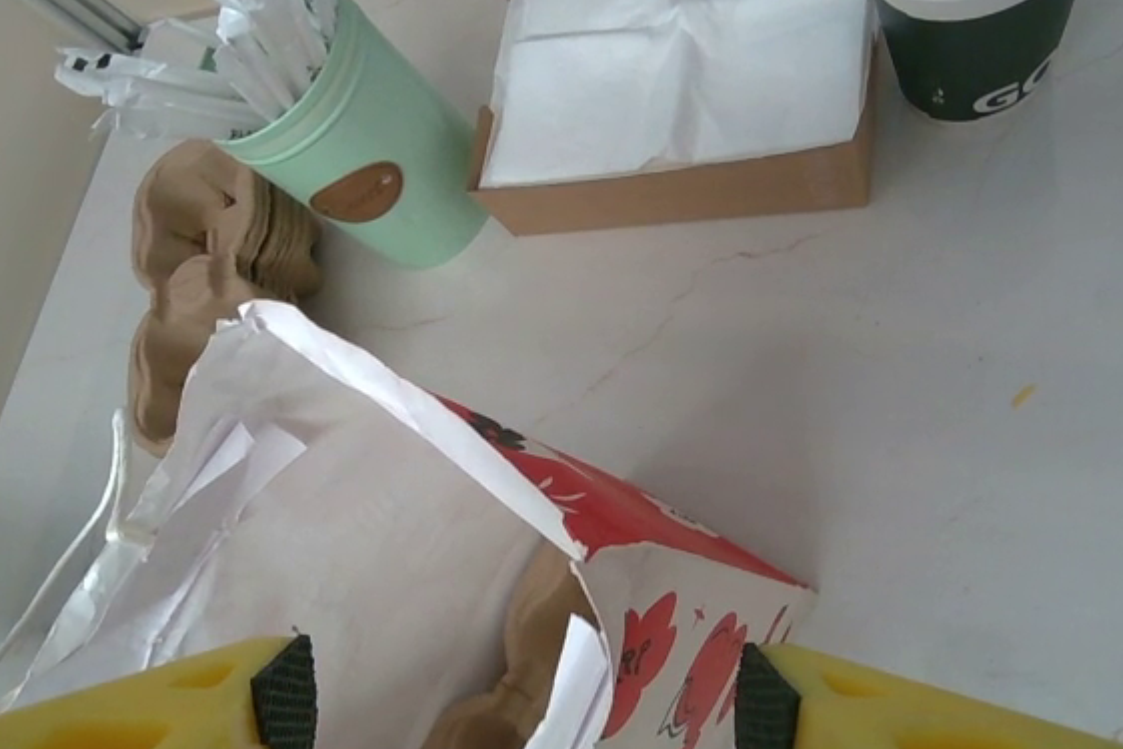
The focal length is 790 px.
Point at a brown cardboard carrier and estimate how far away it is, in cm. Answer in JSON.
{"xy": [823, 179], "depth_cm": 37.3}
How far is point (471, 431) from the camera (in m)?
0.152
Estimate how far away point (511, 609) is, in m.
0.378
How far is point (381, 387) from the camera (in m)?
0.169
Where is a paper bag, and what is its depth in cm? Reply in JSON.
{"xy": [333, 503], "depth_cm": 27.2}
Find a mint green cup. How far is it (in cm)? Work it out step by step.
Location: (369, 149)
Edge pixels: (326, 215), (429, 85)
Apparent size = sqrt((429 - 326)**2 + (215 - 85)**2) = 166 px
Physical size ~ 9.5 cm
Distance = focal length * physical size / apparent size = 790 * 9.5 / 166 = 45.2 cm
